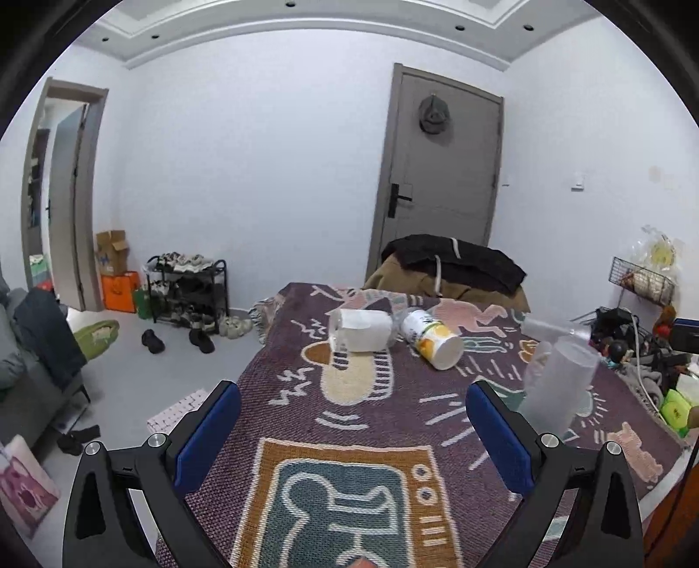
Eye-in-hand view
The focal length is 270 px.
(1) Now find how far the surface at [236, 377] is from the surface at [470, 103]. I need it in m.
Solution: roughly 2.44 meters
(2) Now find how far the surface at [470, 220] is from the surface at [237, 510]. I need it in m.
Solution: roughly 2.05 meters
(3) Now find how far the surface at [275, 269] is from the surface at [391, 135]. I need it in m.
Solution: roughly 1.25 meters
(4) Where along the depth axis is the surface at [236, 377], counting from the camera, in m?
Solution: roughly 1.41 meters
